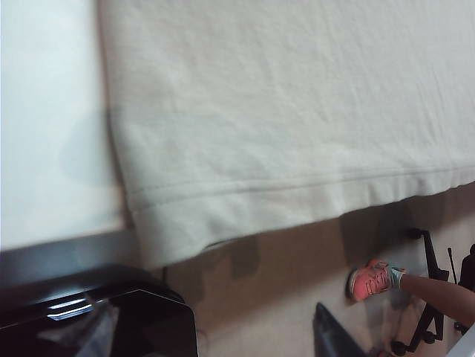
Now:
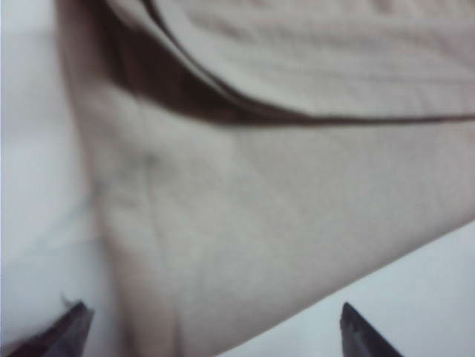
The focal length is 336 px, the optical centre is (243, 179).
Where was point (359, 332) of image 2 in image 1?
on the gripper
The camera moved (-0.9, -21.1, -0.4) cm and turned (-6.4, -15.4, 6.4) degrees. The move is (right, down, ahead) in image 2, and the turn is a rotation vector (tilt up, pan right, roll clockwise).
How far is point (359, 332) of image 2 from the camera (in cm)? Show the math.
In image 1: it moves with the camera, so can't triangulate
Depth ≈ 8.3 cm
